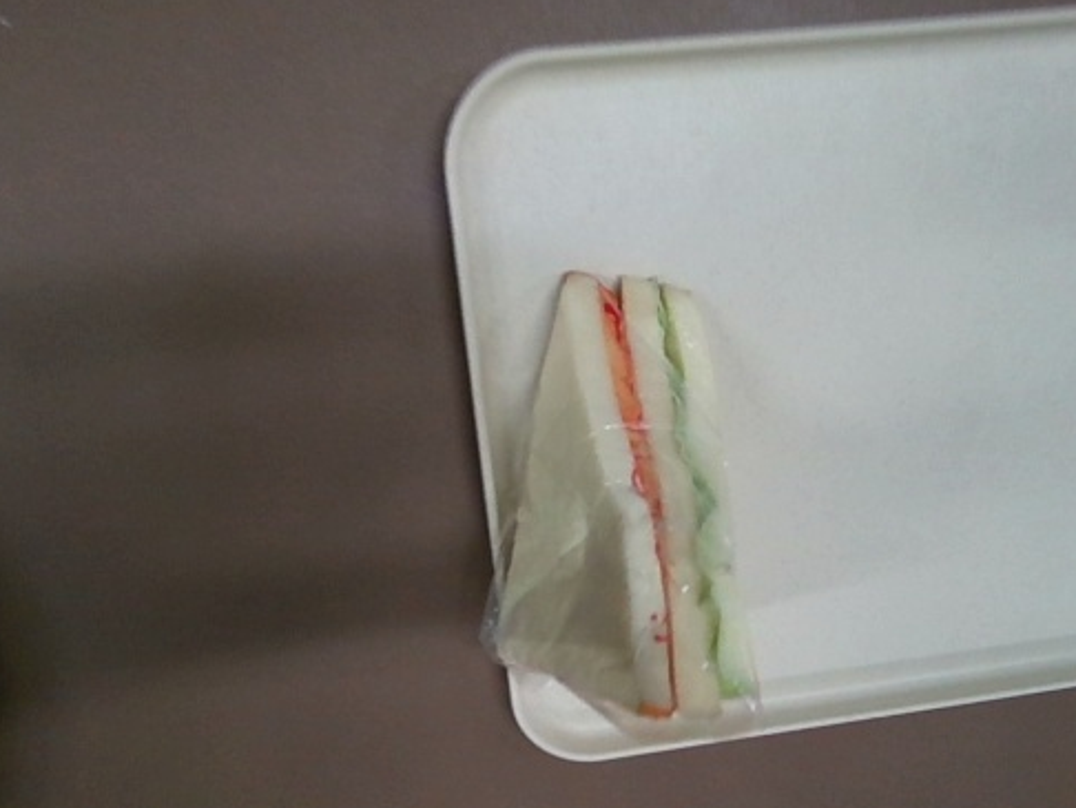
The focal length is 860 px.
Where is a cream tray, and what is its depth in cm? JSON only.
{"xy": [950, 242], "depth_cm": 31.1}
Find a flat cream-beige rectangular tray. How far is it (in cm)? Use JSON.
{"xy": [950, 286], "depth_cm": 31.6}
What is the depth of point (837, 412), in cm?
32.8
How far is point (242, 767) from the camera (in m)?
0.35
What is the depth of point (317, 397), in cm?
30.4
